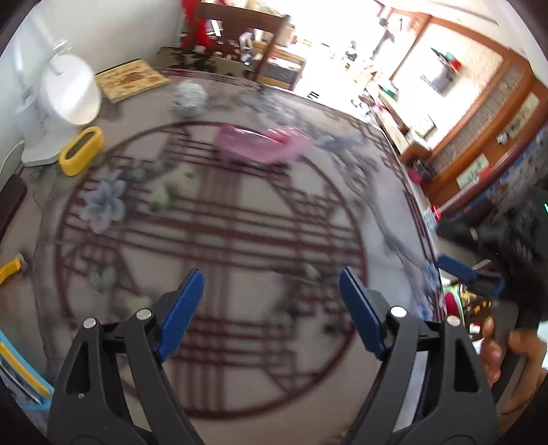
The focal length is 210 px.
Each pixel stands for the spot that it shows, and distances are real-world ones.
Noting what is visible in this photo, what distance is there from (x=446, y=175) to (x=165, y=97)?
8.646 ft

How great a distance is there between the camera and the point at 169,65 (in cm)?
52.4

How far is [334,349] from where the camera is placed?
0.21 m

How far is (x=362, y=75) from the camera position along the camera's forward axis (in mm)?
3404

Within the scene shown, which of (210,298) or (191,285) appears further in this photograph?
(210,298)

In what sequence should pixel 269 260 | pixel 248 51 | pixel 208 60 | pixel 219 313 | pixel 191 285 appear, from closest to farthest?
pixel 191 285
pixel 219 313
pixel 269 260
pixel 208 60
pixel 248 51

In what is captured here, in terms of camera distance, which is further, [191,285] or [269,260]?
[269,260]

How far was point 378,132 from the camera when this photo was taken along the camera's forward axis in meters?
0.58

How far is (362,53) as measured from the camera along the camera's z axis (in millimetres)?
3395

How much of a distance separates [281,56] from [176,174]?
76.62 inches

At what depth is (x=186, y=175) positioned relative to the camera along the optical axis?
0.887ft

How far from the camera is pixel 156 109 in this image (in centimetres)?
32.3

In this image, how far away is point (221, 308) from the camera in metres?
0.20

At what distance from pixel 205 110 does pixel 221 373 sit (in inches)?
16.61

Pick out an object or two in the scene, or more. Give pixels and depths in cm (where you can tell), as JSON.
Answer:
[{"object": "crumpled grey-white wad", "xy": [190, 96], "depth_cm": 30.0}, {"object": "wooden tray", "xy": [132, 80], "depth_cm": 34.8}, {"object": "pink wrapper", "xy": [260, 145], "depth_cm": 30.1}, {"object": "white fan", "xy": [65, 99]}, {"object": "chair", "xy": [239, 30]}, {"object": "patterned table", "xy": [239, 376], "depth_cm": 16.5}]

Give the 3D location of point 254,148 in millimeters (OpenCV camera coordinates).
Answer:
(-27, -98, 301)

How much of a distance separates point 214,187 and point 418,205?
47.0 centimetres

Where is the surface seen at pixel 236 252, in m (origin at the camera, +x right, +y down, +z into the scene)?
(-0.041, 0.042, 0.238)
